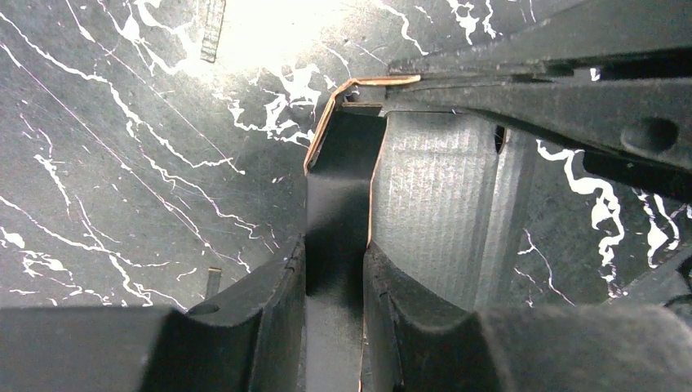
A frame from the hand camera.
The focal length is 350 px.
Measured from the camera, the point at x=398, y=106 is 0.124 meters away.
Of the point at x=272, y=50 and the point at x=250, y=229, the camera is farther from the point at x=250, y=229.
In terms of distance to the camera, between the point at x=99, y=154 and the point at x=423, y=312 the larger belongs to the point at x=99, y=154.
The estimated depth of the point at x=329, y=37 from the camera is 0.180 meters.
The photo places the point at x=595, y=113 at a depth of 0.084 meters.
